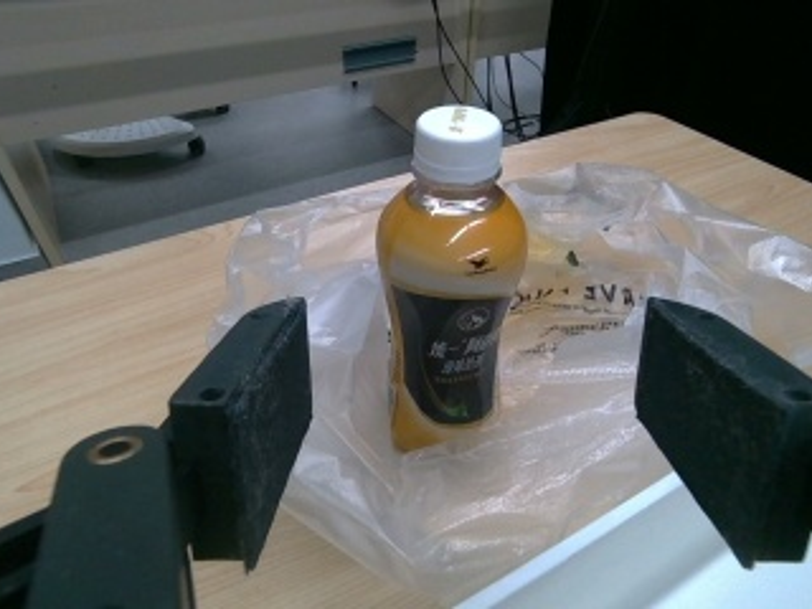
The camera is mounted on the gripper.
Along the camera's viewing axis, the white cap @ (x=458, y=130) is 18.1 cm out.
A grasp on the white cap @ (x=458, y=130) requires a jaw opening of about 2.9 cm.
